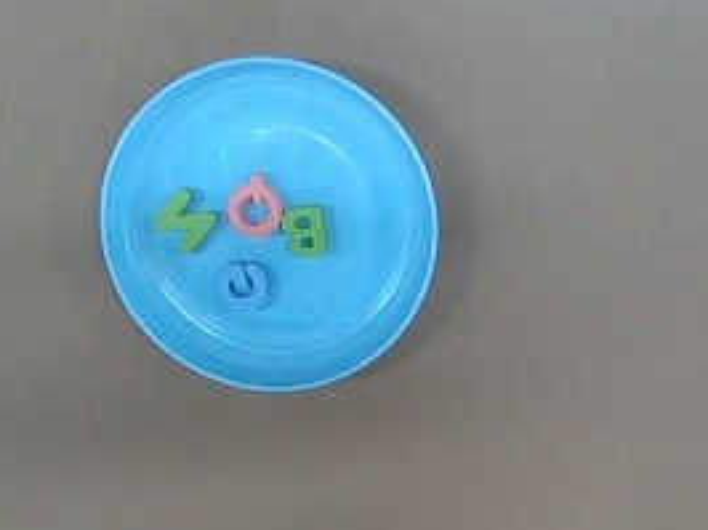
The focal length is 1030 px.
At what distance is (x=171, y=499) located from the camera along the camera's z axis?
2.245 feet

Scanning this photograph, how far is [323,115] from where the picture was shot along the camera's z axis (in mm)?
613

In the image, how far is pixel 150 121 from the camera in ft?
2.009

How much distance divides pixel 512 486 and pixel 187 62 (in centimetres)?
32.8

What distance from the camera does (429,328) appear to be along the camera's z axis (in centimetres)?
63.7

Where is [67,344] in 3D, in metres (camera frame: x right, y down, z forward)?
(-0.178, 0.051, 0.671)

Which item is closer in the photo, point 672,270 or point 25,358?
point 672,270

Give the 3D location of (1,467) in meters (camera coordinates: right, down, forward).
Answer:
(-0.228, 0.133, 0.696)

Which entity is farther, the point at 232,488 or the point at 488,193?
the point at 232,488

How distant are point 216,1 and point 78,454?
301mm

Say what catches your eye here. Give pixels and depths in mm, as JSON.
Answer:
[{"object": "blue plate", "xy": [344, 307], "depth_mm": 636}]

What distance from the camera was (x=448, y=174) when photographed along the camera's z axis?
0.616 m

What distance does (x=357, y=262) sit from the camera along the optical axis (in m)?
0.629

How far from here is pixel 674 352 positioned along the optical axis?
0.619 m

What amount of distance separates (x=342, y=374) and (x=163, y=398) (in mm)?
125

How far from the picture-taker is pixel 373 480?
26.10 inches

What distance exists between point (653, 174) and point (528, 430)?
177 mm
